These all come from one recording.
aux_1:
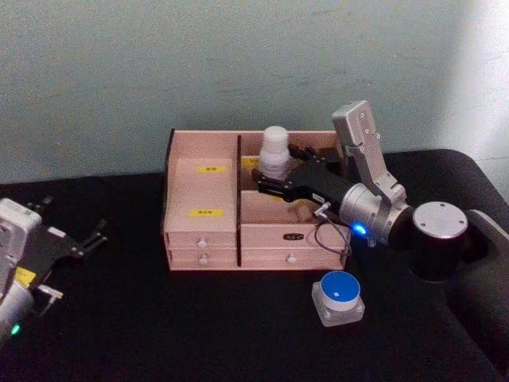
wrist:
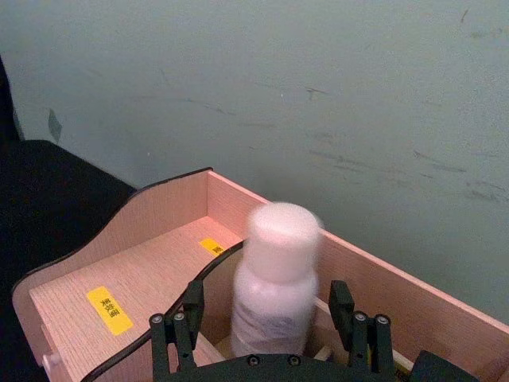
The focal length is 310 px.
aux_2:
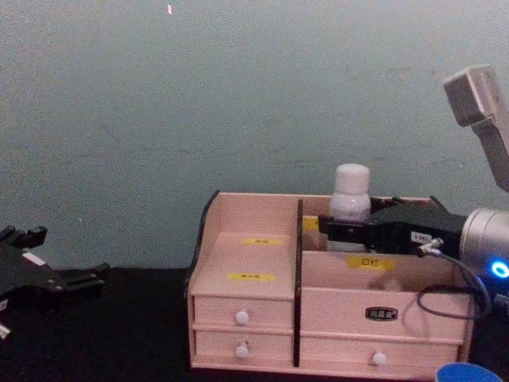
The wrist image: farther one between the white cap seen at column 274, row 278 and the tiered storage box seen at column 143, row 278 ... the tiered storage box
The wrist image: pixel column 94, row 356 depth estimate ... 19 cm
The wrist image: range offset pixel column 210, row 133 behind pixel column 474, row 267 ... 14 cm
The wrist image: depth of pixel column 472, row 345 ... 18 cm
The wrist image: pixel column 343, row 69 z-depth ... 28 cm
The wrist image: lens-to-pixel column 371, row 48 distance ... 26 cm
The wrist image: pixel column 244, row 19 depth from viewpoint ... 32 cm
